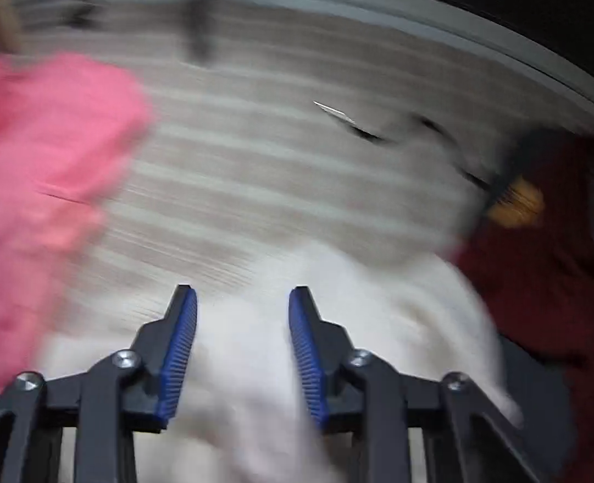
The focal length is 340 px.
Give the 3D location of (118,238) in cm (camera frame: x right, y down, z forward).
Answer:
(-13.1, 0.0, 22.5)

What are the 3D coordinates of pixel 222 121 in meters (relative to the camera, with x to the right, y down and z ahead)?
(-0.060, -0.099, 0.261)

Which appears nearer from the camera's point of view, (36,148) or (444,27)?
(36,148)

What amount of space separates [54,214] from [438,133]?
1.109 ft

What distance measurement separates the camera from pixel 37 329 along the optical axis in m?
0.20

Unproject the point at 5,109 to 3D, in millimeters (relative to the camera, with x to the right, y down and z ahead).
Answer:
(-334, -148, 259)

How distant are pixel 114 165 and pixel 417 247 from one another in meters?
0.25

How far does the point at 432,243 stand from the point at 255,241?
13.0 centimetres

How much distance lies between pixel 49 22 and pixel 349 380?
561 mm

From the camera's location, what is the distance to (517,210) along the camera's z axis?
0.22 metres

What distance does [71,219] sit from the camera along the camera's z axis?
0.23 metres

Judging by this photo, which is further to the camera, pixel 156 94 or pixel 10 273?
pixel 156 94

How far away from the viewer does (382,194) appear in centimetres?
24.7

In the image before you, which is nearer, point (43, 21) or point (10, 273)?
point (10, 273)

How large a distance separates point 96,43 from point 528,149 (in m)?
0.47

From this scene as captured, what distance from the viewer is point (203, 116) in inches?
10.33

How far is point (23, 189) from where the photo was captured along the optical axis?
232 mm

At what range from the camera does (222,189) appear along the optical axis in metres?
0.24

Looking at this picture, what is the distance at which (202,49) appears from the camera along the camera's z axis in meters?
0.29

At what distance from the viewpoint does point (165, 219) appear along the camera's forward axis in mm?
232

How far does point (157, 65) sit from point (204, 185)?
156mm
